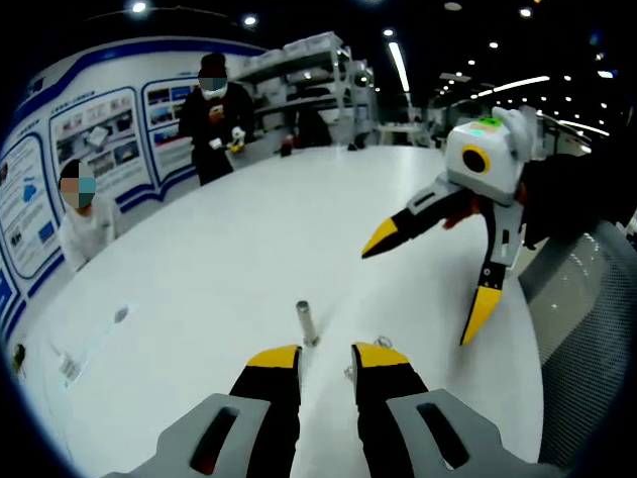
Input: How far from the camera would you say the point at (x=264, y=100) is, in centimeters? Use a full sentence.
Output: The point at (x=264, y=100) sits 213.9 cm from the camera.
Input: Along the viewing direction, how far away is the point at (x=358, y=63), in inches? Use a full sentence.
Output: The distance between the lens and the point at (x=358, y=63) is 92.4 in.
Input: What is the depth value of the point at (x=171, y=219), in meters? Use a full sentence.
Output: The range from the camera to the point at (x=171, y=219) is 0.630 m.
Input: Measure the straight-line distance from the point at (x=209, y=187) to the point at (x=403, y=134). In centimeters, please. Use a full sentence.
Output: The segment joining the point at (x=209, y=187) and the point at (x=403, y=134) has a length of 435.9 cm.
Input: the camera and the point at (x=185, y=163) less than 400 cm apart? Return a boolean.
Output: true
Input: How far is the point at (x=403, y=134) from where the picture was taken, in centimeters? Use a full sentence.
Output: Along the camera's viewing axis, the point at (x=403, y=134) is 399.9 cm out.
